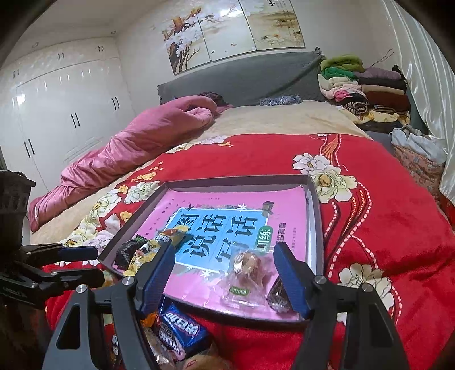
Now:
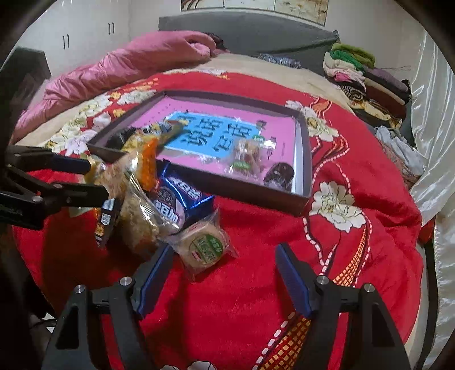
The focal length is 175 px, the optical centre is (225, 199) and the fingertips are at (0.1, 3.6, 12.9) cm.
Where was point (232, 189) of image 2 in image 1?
[231, 319]
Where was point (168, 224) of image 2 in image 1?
[167, 362]
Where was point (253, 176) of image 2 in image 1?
[252, 304]
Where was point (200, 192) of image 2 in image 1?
[198, 325]
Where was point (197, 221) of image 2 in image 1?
[195, 355]
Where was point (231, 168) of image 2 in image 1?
[229, 293]
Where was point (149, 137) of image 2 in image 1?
[149, 257]
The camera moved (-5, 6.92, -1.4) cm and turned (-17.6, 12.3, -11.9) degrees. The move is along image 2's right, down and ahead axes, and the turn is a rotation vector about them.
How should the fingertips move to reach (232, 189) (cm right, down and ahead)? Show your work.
In image 1: (231, 319)
Lens distortion: too large to triangulate
Depth by eye ≈ 16.4 cm
Right of the camera = (x - centre x) · depth / focal length = (232 - 225) · 16.4 / 175 = 0.7 cm
Down from the camera = (y - centre y) · depth / focal length = (189 - 199) · 16.4 / 175 = -0.9 cm
From the fingertips = (right, down, depth) - fingertips = (0.7, -0.9, 16.4) - (0.1, 3.6, 12.9) = (0.6, -4.5, 3.5) cm
Between the fingers? no
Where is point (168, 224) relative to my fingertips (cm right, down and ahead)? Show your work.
In image 1: (167, 362)
Lens distortion: too large to triangulate
Depth by eye ≈ 12.6 cm
Right of the camera ≈ -4.3 cm
Down from the camera ≈ 1.9 cm
From the fingertips = (right, down, depth) - fingertips = (-4.3, 1.9, 12.6) - (0.1, 3.6, 12.9) = (-4.4, -1.7, -0.3) cm
Between the fingers? maybe
